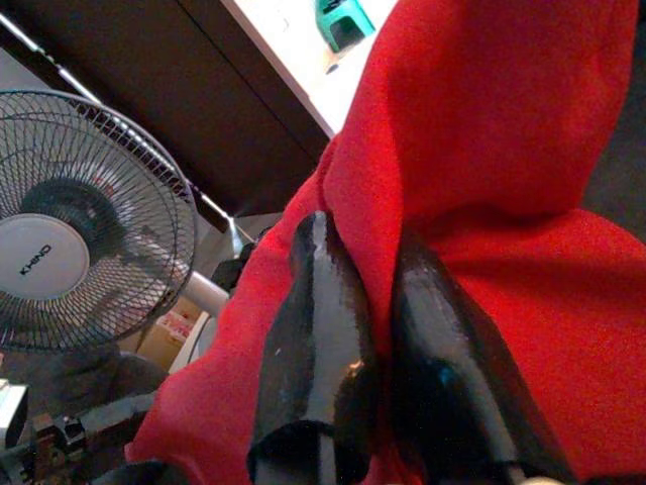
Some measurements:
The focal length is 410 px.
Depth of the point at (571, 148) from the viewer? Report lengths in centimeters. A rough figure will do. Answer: approx. 9 cm
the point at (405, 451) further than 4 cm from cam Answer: yes
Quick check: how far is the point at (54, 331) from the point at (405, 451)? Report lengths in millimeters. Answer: approx. 559 mm
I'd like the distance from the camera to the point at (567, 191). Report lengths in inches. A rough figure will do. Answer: approx. 4 in
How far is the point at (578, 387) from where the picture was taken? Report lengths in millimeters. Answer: approx. 80 mm
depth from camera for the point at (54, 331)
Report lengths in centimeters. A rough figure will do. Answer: approx. 50 cm
